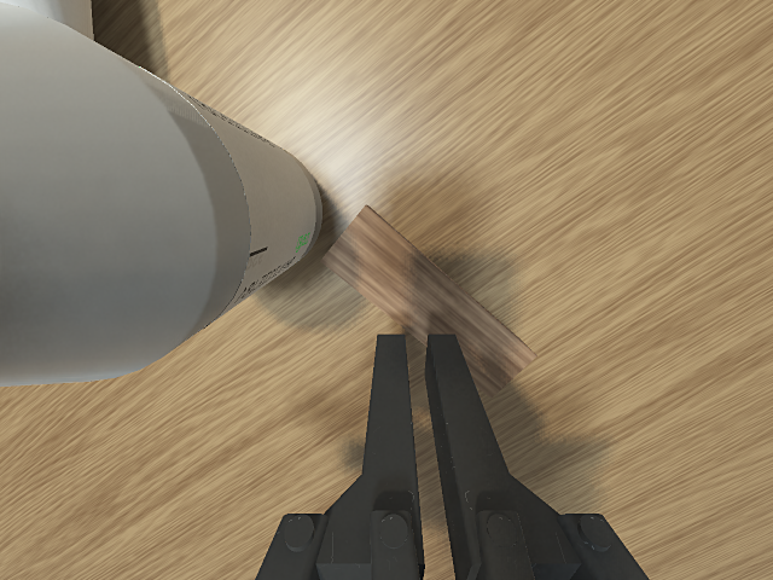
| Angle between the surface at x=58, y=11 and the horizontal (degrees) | 84 |
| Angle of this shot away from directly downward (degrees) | 16 |
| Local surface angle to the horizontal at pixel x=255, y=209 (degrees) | 90 |
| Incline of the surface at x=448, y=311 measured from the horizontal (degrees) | 0 |
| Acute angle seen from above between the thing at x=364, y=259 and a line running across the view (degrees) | 41 |
